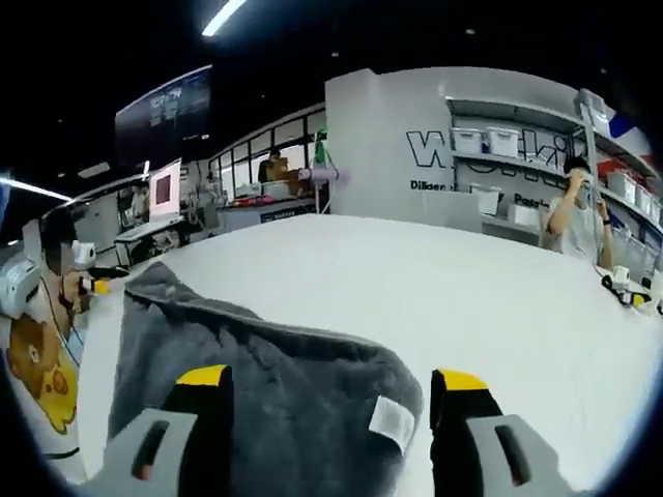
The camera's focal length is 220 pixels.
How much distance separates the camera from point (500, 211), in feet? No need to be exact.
~6 ft.

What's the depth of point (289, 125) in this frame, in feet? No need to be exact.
~12 ft.

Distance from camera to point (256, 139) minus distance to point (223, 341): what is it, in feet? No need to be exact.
~14 ft.

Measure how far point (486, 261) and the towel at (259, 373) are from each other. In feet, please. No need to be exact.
~2 ft.

